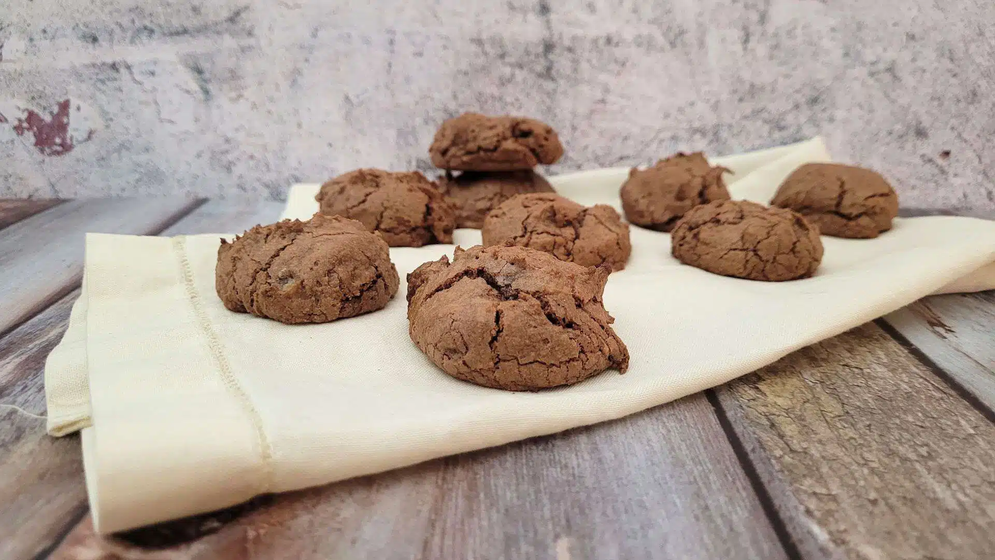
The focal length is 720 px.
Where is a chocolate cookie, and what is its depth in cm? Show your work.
Position in the image: (513, 319)
Endpoints: (408, 299), (623, 343)
Size in pixels = sqrt((623 - 408)^2 + (343 - 299)^2) = 219 px
True size ≈ 6.2 cm
Distance from the camera = focal length * true size / size in pixels = 720 * 6.2 / 219 = 20.4 cm
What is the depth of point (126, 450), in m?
0.151
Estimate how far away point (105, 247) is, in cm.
25.3
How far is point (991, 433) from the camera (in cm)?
18.6
